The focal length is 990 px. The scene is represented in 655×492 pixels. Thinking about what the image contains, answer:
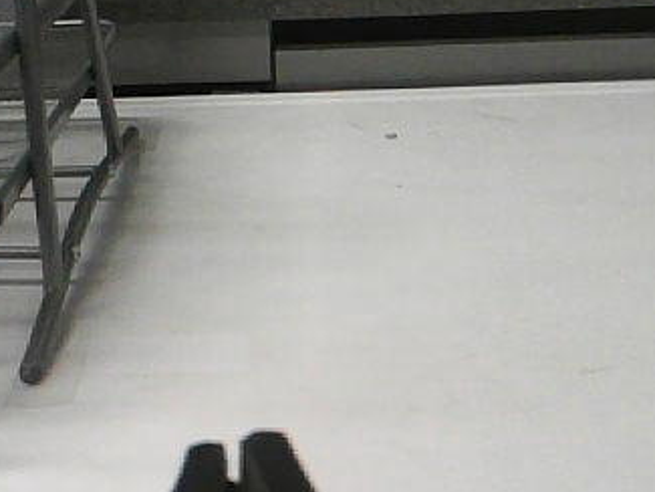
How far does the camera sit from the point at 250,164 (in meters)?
0.628

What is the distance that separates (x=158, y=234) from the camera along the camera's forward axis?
0.548 metres

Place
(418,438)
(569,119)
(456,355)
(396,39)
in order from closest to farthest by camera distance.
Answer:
(418,438), (456,355), (569,119), (396,39)

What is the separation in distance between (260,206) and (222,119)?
0.450ft

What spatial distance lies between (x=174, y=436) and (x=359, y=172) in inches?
10.26

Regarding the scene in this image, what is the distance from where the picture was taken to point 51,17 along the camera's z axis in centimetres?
49.3

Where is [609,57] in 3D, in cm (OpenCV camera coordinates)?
(19.8, -13.3, 72.9)

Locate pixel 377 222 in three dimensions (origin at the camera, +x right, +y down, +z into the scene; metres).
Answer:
(0.028, -0.013, 0.557)

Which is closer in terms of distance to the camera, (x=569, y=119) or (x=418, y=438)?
(x=418, y=438)

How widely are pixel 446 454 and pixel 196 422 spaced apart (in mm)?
101

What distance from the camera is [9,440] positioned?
39.5 centimetres

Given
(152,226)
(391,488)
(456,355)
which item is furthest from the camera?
(152,226)

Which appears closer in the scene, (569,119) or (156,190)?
(156,190)

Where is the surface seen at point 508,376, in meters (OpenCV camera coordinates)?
(0.076, 0.055, 0.433)

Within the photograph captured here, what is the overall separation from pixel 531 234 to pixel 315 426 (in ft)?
0.641

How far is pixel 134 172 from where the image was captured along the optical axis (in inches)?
24.39

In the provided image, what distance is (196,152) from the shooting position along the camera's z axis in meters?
0.645

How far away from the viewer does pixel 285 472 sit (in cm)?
10.4

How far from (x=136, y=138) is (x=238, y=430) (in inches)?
12.19

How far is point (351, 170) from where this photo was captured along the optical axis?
0.617m

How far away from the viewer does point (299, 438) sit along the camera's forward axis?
15.64 inches

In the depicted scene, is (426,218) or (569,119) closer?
(426,218)

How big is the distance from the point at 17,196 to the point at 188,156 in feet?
0.701
